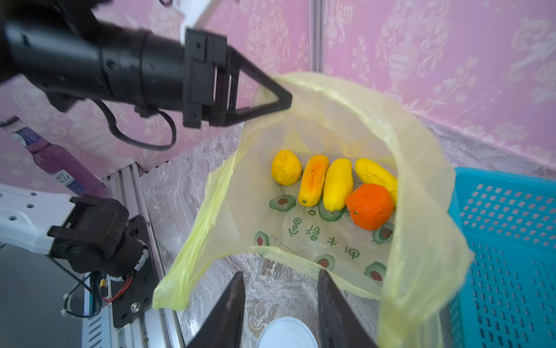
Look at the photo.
<question>Say the orange round is blown rightward. Does it drift toward the middle or the edge of the image?</question>
<answer>the edge</answer>
<question>For the orange round to be kept by the crop, which half of the frame should be trimmed off, left or right?</question>
<answer>left</answer>
